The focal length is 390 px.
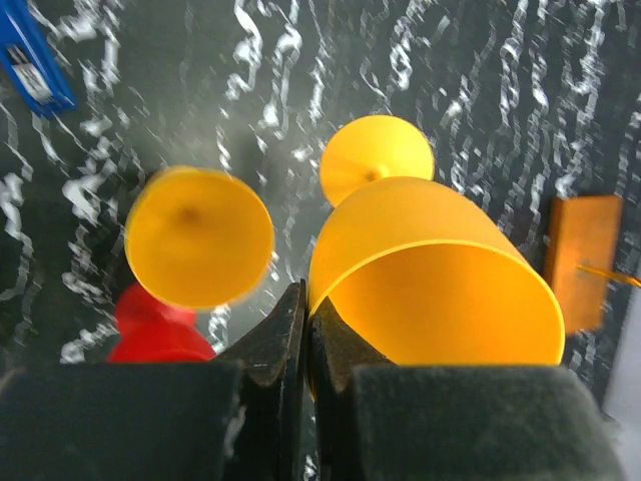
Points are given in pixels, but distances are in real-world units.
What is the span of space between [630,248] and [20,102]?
847mm

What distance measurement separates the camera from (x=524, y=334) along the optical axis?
0.432 feet

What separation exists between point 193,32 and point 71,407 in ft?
1.259

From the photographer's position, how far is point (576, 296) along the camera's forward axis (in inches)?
23.17

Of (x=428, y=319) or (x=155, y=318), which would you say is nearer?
(x=428, y=319)

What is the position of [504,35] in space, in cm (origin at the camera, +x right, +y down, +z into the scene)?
(23.1, -25.1, 46.9)

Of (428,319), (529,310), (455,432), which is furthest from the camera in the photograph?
(428,319)

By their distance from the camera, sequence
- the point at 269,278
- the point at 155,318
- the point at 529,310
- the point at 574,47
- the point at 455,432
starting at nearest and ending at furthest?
the point at 455,432 → the point at 529,310 → the point at 155,318 → the point at 269,278 → the point at 574,47

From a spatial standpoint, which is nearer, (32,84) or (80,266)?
(32,84)

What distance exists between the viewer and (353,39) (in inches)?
15.82

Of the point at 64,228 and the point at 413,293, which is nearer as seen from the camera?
the point at 413,293

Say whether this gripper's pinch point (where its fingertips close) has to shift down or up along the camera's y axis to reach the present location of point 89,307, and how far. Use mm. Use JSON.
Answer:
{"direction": "down", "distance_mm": 40}

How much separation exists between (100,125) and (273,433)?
0.355 meters

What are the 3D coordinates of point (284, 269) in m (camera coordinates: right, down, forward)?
(-0.031, 0.028, 0.427)

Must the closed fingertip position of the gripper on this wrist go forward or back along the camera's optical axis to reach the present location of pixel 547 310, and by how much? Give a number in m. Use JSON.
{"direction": "back", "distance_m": 0.029}

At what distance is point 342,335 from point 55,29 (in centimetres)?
35.9

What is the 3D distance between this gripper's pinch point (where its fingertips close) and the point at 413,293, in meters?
0.058

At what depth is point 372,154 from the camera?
248mm

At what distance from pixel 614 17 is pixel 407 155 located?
0.513 metres

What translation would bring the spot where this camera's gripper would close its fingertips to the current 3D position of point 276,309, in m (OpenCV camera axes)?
(-0.009, 0.000, -0.034)

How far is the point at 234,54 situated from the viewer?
363mm

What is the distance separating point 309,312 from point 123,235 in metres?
0.301

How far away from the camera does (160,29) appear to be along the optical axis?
337mm

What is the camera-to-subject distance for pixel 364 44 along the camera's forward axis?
407 mm

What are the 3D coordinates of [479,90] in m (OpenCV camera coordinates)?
(0.201, -0.185, 0.472)

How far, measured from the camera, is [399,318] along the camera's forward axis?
17.6 cm

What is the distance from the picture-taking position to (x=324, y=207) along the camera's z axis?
429 mm
